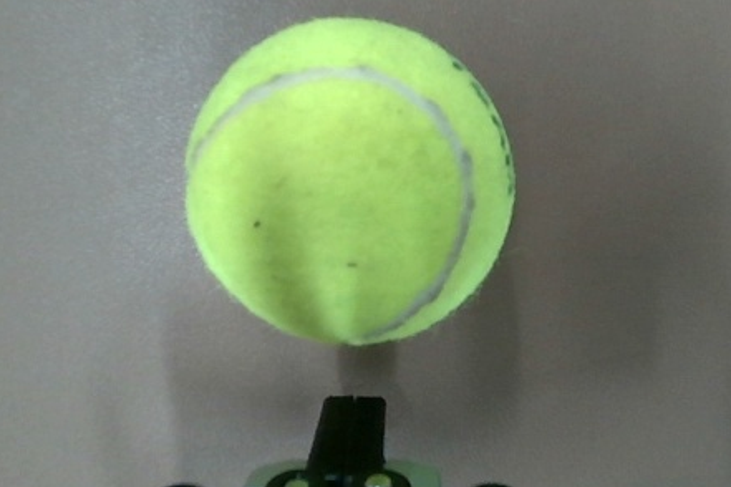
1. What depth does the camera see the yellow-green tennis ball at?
4.3 inches
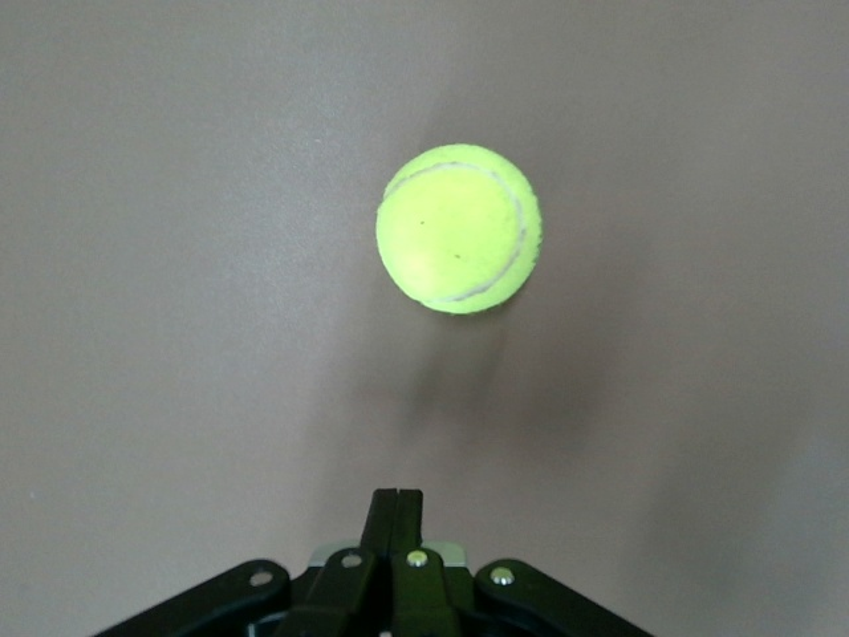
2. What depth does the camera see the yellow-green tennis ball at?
7.3 inches
